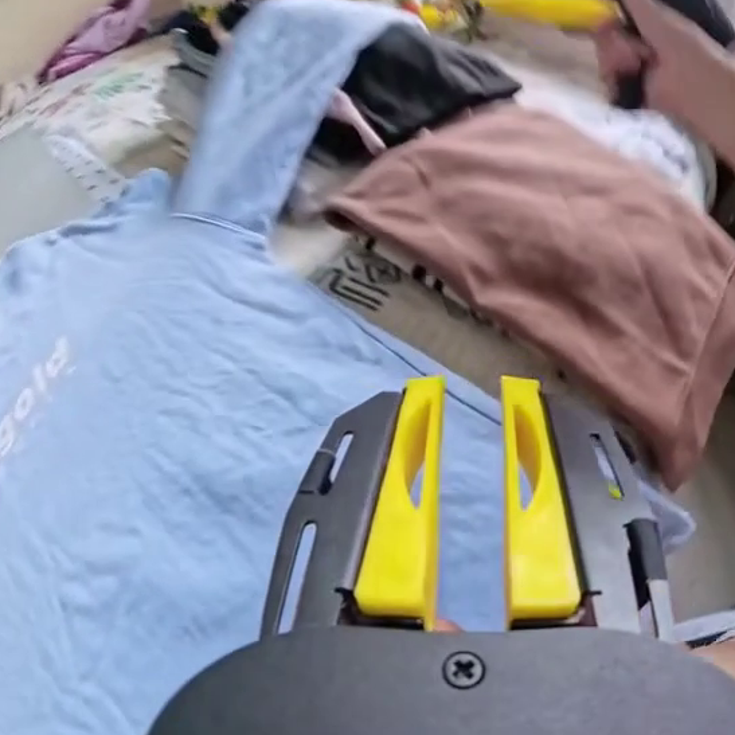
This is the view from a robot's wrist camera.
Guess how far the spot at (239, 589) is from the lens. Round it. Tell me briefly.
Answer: Somewhere near 23 cm.
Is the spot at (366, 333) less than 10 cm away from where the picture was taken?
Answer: No
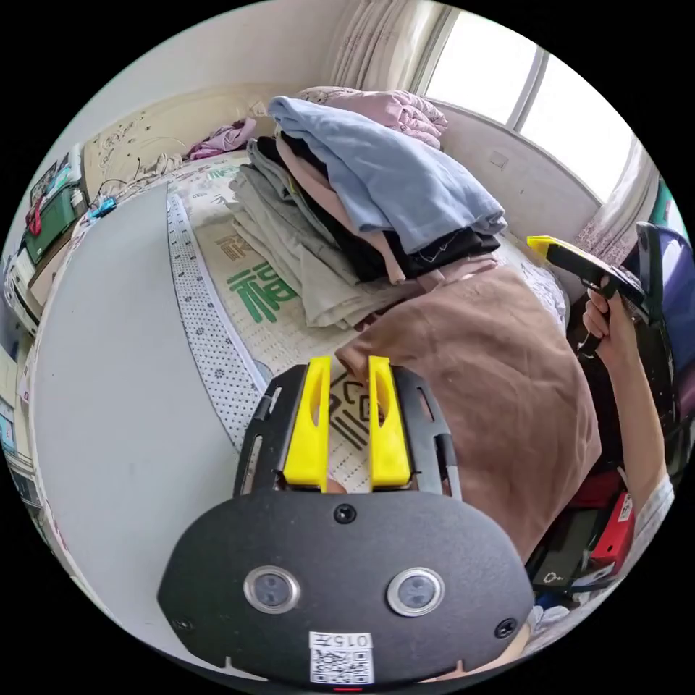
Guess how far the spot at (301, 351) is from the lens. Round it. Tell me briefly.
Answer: Somewhere near 20 cm.
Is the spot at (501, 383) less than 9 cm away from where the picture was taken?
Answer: No
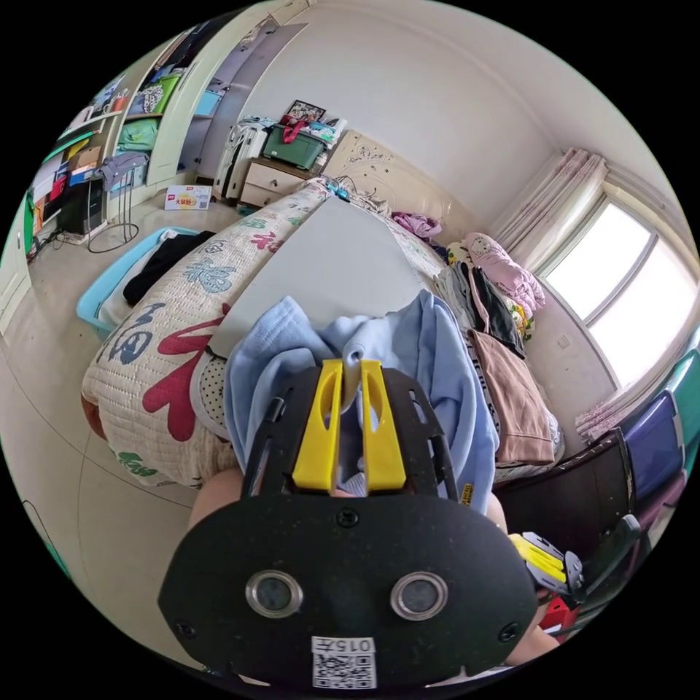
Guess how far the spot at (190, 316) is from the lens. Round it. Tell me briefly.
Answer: Somewhere near 20 cm.
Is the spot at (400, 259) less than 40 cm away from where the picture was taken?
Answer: No
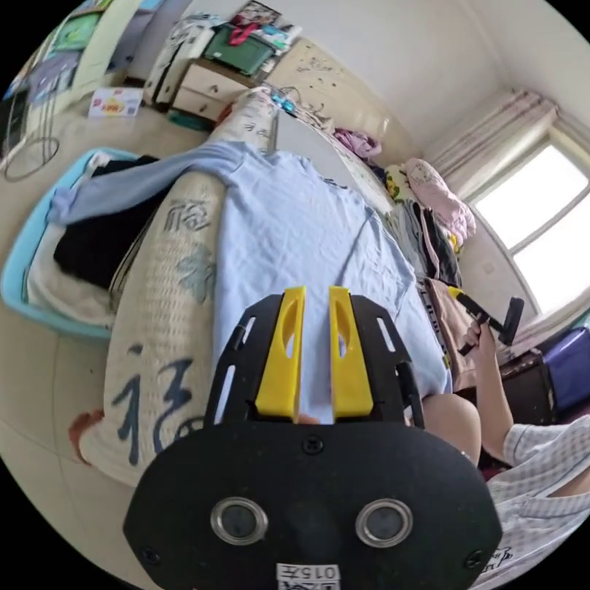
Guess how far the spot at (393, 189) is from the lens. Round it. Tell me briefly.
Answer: Somewhere near 151 cm.
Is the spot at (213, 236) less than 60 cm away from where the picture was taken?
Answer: Yes
